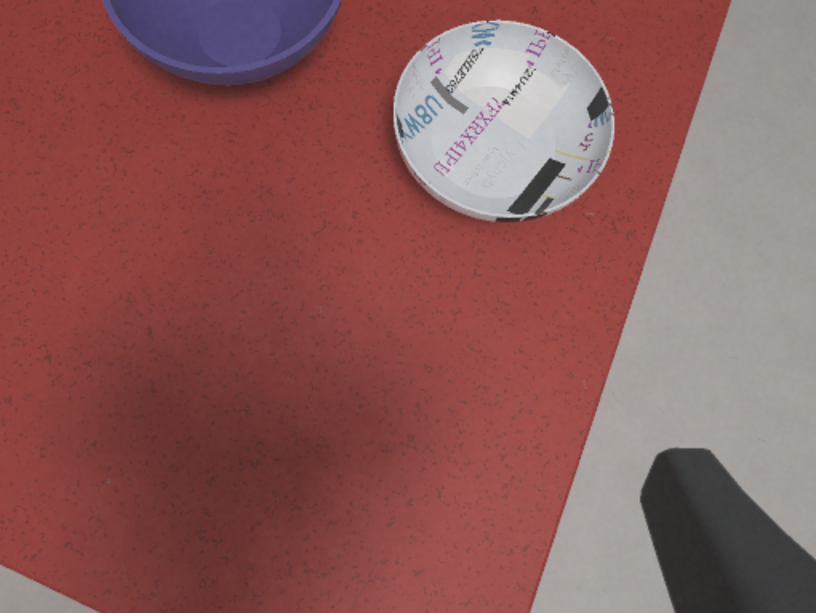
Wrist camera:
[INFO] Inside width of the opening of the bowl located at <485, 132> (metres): 0.113
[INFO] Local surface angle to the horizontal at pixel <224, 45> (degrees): 0
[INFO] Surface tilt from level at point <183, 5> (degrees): 43
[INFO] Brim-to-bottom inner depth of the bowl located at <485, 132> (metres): 0.028
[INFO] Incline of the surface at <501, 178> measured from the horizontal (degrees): 0
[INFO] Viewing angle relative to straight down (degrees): 16
